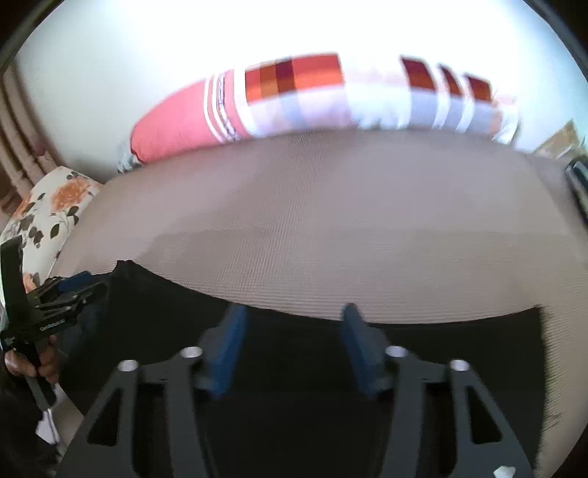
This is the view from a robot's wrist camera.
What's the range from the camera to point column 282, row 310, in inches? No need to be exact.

It's about 8 in away.

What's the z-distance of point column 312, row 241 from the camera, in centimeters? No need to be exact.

I'd estimate 24 cm.

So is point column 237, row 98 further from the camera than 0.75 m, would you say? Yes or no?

No.

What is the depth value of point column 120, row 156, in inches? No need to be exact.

Around 22 in.

